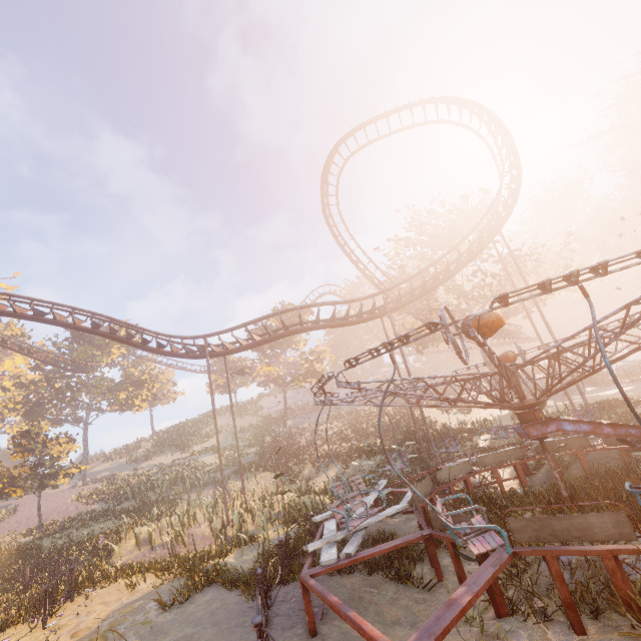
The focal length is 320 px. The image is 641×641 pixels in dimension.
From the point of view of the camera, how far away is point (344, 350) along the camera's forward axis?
70188 millimetres

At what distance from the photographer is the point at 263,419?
1912 inches

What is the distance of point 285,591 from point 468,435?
1466 centimetres

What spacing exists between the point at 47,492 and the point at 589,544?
51.6 m

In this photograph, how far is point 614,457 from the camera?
10086mm

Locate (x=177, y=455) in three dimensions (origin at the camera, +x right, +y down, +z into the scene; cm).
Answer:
(-1897, 1790, 4259)

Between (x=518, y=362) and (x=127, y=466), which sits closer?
(x=127, y=466)

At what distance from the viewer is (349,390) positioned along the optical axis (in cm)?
6353

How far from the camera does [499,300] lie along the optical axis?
4219 mm

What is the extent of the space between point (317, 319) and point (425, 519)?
12.1 meters

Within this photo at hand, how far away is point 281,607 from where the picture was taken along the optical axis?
6.80 metres

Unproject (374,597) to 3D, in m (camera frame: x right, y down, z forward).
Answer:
(1.15, 5.93, 6.86)

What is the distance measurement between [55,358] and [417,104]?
141ft

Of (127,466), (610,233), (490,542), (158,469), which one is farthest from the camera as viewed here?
(610,233)

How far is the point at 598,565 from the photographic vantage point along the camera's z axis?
538 centimetres

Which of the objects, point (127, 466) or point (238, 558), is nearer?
point (238, 558)

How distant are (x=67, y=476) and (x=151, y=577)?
61.4 feet

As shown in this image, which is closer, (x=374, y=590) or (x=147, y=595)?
(x=374, y=590)

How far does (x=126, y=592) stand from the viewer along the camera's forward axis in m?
10.1

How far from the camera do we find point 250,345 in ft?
59.3

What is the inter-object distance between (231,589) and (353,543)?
13.1 ft

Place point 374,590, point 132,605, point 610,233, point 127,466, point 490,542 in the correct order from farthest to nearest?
point 610,233 > point 127,466 > point 132,605 > point 374,590 > point 490,542

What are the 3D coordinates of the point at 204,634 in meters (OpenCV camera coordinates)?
(-2.35, 6.37, 6.50)
